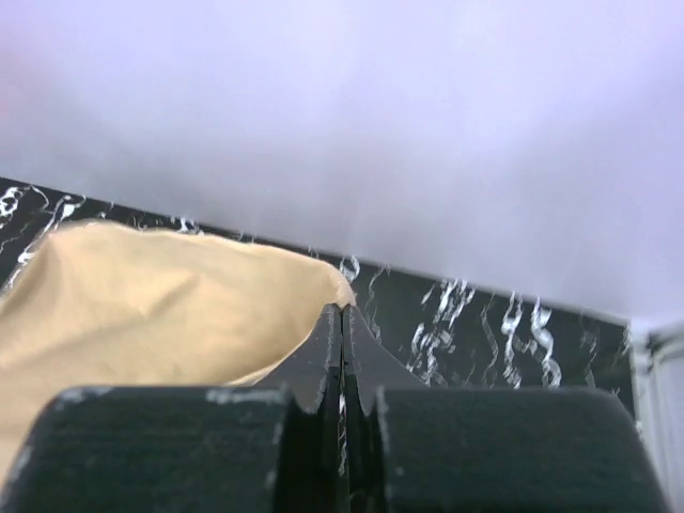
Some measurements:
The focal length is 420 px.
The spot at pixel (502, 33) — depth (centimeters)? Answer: 25.6
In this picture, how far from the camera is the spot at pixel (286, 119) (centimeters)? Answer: 35.7
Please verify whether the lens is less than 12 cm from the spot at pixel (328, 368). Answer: yes
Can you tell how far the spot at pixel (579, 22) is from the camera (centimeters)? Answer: 24.2
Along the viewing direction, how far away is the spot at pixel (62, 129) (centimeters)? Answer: 43.0
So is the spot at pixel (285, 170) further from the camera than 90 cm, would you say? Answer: no
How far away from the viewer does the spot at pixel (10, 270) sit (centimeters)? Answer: 49.9
